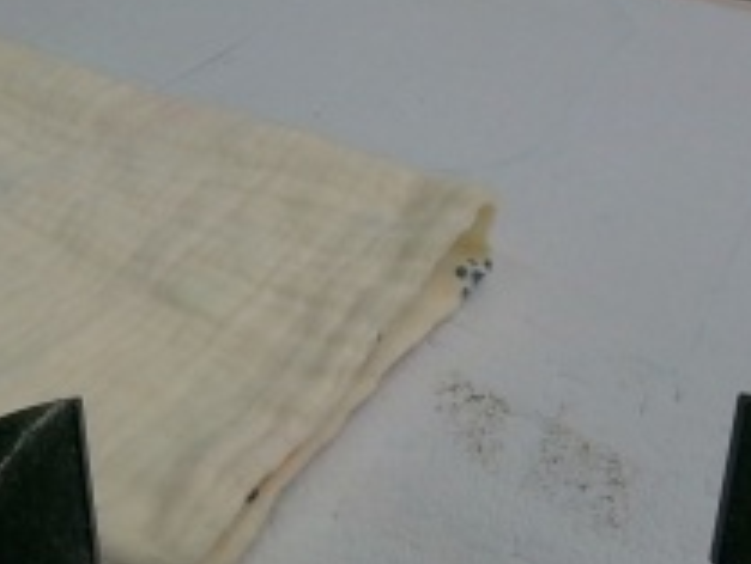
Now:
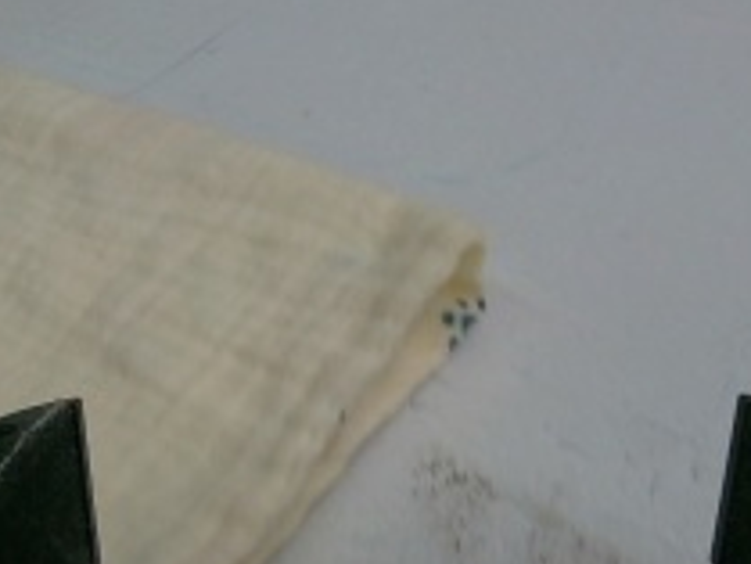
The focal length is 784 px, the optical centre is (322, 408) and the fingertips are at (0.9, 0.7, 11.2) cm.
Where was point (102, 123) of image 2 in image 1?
[141, 107]
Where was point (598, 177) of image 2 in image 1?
[578, 173]
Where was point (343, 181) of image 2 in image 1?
[365, 158]
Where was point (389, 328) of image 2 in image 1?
[419, 266]
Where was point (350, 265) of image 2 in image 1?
[376, 223]
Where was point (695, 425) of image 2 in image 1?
[676, 361]
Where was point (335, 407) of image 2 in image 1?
[374, 328]
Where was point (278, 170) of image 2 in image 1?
[307, 146]
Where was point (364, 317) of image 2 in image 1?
[394, 260]
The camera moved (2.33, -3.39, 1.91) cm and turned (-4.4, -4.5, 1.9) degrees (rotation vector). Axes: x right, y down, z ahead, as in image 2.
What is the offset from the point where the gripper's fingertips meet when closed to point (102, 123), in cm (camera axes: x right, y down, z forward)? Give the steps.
In image 1: (141, 107)
Lens distortion: small
Corrected for the turn = (141, 107) rotated by (4.4, 4.5, -1.9) degrees = (189, 46)
Parallax in x = 189 - 102 = 87 px
Pixels from centre = 189 - 322 = -133 px
Depth = (focal length * move right - pixels from centre * move ahead) / parallax = (784 * 2.33 - (-133) * 1.91) / 87 = (1826.72 - (-254.03)) / 87 = 2080.75 / 87 = 23.9 cm
Right of the camera = (x - centre x) * depth / focal length = (102 - 322) * 23.9 / 784 = -6.7 cm
Down from the camera = (y - centre y) * depth / focal length = (123 - 408) * 23.9 / 784 = -8.7 cm
From the fingertips = (right, down, depth) - fingertips = (-6.7, -8.7, 23.9) - (0.9, 0.7, 11.2) = (-7.6, -9.4, 12.7) cm
Would the fingertips close on that exact spot? no
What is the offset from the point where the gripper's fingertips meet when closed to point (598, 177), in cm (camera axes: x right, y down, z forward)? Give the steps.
In image 1: (578, 173)
Lens distortion: small
Corrected for the turn = (578, 173) rotated by (4.4, 4.5, -1.9) degrees = (647, 88)
Parallax in y = 88 - 177 = -89 px
Pixels from centre = 88 - 408 = -320 px
Depth = (focal length * move down - pixels from centre * move ahead) / parallax = (784 * (-3.39) - (-320) * 1.91) / (-89) = (-2657.76 - (-611.2)) / (-89) = -2046.56 / (-89) = 23.0 cm
Right of the camera = (x - centre x) * depth / focal length = (598 - 322) * 23.0 / 784 = 8.1 cm
Down from the camera = (y - centre y) * depth / focal length = (177 - 408) * 23.0 / 784 = -6.8 cm
From the fingertips = (right, down, depth) - fingertips = (8.1, -6.8, 23.0) - (0.9, 0.7, 11.2) = (7.2, -7.5, 11.8) cm
Would the fingertips close on that exact spot? no
